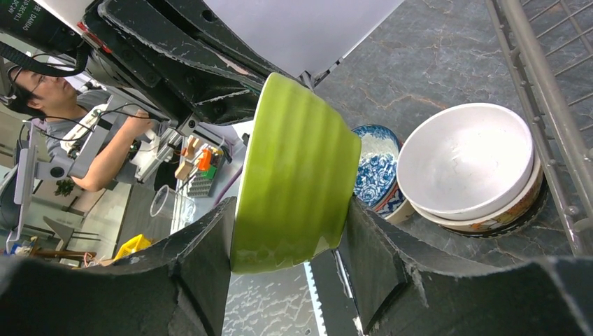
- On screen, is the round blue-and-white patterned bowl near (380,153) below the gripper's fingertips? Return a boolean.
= false
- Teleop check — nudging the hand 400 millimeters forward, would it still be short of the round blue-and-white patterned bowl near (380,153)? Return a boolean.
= false
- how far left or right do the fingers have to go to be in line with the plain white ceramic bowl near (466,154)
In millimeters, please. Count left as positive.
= -173
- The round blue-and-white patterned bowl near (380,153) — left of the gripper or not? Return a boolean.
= false
